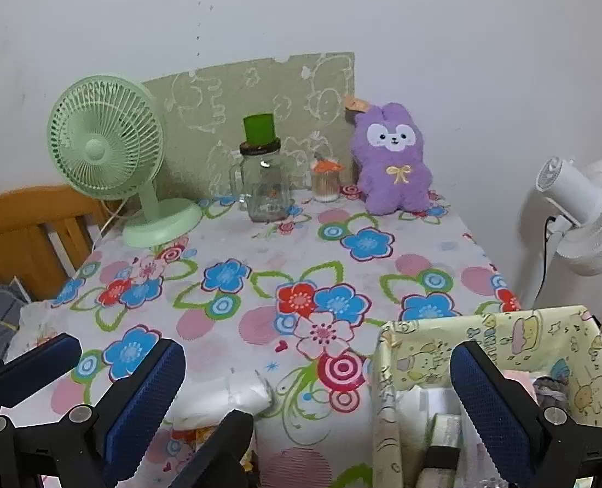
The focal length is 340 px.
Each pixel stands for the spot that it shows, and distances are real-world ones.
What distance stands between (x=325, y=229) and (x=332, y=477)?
398 mm

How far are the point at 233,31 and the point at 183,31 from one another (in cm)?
10.2

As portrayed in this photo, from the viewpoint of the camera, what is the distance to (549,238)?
610 mm

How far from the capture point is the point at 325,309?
1.323ft

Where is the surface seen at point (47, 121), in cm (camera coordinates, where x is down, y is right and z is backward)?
(-30.1, -62.2, -61.0)

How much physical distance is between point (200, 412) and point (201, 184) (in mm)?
565

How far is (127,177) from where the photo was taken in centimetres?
48.2

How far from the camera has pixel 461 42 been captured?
0.542 m

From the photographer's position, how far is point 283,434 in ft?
0.887

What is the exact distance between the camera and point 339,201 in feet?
2.124

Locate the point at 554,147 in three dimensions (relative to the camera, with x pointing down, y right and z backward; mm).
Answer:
(-248, 631, -644)

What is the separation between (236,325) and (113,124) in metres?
0.342

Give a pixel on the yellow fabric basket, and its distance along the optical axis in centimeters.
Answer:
[572, 329], 22.4 centimeters

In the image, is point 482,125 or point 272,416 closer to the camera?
point 272,416

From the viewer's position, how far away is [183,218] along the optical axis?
624 millimetres

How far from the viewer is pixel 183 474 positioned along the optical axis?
0.247 feet

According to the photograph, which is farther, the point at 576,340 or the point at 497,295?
the point at 497,295

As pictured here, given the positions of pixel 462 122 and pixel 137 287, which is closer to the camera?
pixel 137 287
